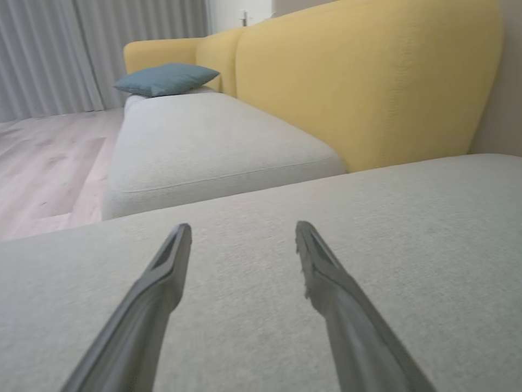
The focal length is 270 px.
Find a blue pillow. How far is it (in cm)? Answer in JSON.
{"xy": [168, 79], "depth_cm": 148.7}
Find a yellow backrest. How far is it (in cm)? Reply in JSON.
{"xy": [371, 69], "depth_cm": 56.9}
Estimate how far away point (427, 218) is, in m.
0.301
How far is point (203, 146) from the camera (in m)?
0.633
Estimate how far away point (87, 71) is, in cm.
304.1
